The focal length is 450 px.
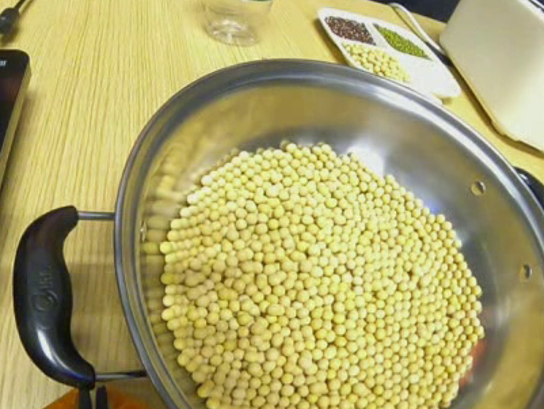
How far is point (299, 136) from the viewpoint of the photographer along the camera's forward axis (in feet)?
1.003

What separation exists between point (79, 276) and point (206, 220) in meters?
0.081

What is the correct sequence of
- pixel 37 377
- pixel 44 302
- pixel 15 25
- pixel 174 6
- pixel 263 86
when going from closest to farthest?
pixel 44 302
pixel 37 377
pixel 263 86
pixel 15 25
pixel 174 6

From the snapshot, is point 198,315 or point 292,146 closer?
point 198,315

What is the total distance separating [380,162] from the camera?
0.322 m

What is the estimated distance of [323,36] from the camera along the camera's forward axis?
1.595ft

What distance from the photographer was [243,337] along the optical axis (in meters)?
0.216

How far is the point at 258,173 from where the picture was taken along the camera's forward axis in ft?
0.926

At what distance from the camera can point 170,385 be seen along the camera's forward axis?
135 millimetres

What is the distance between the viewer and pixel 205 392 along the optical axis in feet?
0.625

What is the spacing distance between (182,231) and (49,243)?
101 mm

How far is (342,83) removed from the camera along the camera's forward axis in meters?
0.289

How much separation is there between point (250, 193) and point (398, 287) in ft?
0.389

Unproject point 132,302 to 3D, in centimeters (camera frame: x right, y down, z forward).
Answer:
(-4.9, 4.0, 14.7)

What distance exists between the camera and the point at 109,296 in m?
0.214

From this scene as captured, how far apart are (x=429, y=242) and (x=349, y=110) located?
116 mm

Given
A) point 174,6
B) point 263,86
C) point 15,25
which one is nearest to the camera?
point 263,86

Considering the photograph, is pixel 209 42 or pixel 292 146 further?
pixel 209 42

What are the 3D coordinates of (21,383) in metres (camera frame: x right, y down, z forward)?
(-0.112, 0.101, 0.167)

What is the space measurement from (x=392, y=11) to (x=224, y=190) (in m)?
0.562

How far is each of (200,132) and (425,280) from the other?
0.183 meters

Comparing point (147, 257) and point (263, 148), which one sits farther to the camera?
point (263, 148)

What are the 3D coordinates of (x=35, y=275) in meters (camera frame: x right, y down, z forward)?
(-0.079, 0.028, 0.131)
